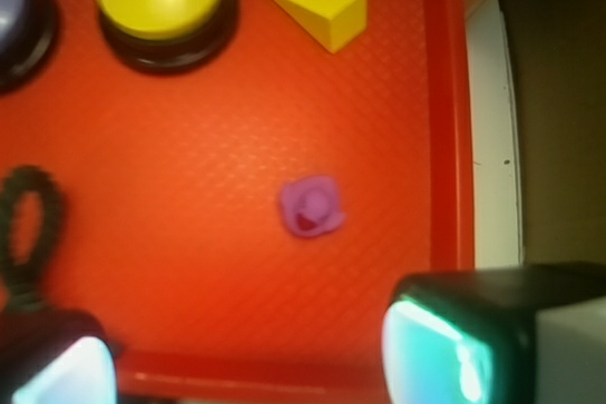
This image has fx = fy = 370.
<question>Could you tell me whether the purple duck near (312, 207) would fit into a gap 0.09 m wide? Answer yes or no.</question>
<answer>Yes</answer>
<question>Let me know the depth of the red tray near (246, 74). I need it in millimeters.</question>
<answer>252 mm</answer>
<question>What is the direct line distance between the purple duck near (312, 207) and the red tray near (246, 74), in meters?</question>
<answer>0.103 m</answer>
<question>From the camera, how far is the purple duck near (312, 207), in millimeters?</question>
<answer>230 mm</answer>
